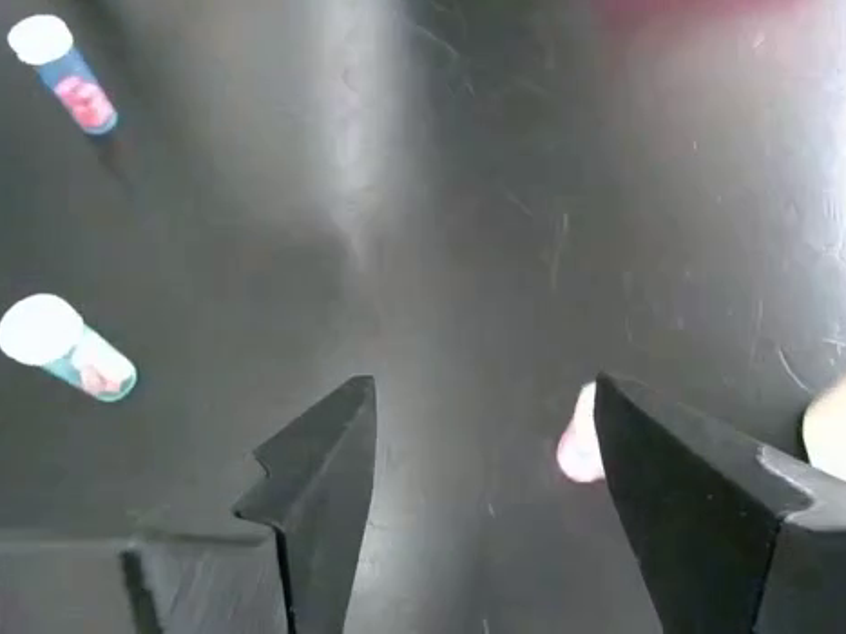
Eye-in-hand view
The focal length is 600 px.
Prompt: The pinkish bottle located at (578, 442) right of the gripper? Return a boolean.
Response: true

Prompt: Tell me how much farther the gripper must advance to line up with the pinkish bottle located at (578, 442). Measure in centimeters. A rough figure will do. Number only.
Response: 10

